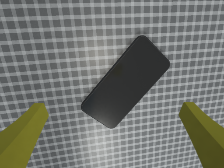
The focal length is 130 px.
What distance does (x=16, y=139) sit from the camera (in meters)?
0.068

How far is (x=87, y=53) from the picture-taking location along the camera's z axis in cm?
19.0

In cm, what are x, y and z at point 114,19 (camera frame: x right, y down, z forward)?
(0.3, -9.2, 18.3)

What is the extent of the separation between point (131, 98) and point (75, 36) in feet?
0.418

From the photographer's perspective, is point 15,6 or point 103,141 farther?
point 103,141

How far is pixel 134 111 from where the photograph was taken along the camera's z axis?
0.754 feet

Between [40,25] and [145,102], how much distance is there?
7.86 inches

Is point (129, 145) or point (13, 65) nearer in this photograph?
point (13, 65)

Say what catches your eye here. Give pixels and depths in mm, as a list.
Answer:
- phone (126, 82): 203 mm

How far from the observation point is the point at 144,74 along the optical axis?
204 millimetres

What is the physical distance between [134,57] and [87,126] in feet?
0.464

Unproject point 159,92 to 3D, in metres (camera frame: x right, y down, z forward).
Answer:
(0.085, 0.014, 0.227)

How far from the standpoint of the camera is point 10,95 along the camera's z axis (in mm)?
190

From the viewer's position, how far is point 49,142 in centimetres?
22.1

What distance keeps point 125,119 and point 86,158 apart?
109 millimetres

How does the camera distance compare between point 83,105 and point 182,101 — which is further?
point 182,101

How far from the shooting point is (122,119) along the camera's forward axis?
22.1 centimetres

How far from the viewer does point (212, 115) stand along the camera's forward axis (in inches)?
10.23
